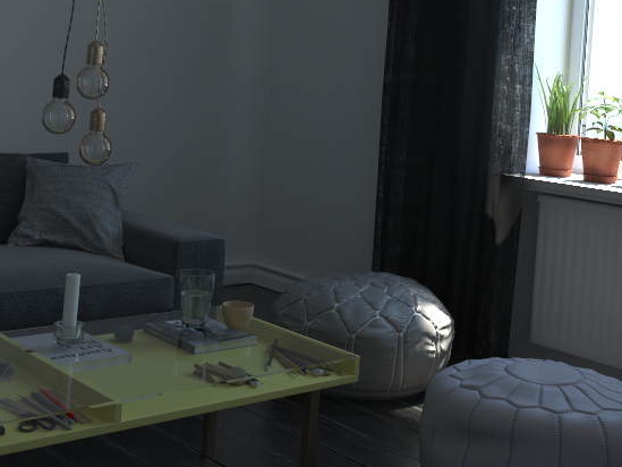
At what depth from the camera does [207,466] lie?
2.96 metres

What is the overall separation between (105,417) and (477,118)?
90.5 inches

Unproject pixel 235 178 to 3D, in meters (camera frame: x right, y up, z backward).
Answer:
(-0.40, 0.29, -5.25)

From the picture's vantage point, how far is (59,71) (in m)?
4.49

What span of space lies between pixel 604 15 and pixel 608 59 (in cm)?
20

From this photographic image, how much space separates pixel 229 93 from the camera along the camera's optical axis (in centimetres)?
513

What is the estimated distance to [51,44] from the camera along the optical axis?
4.44m

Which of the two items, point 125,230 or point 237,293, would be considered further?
point 237,293

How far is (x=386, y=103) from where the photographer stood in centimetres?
444

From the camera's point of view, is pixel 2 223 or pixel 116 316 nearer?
pixel 116 316

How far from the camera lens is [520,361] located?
2.80m

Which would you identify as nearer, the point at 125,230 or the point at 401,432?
the point at 401,432

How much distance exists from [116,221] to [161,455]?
1197mm

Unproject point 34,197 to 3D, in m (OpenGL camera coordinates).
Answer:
(-1.07, 0.14, -3.96)

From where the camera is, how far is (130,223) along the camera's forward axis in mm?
3959

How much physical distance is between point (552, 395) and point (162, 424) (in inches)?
50.3

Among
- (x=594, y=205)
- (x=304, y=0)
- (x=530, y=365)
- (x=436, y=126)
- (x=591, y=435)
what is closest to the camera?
(x=591, y=435)

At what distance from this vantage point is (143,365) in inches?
432

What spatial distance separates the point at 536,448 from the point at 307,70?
2963 mm

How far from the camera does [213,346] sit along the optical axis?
11102mm

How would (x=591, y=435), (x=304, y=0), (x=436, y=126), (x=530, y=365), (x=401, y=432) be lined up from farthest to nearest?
(x=304, y=0), (x=436, y=126), (x=401, y=432), (x=530, y=365), (x=591, y=435)

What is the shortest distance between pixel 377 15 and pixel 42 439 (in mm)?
3042

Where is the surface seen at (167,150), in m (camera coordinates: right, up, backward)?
(-0.71, 0.41, -4.94)
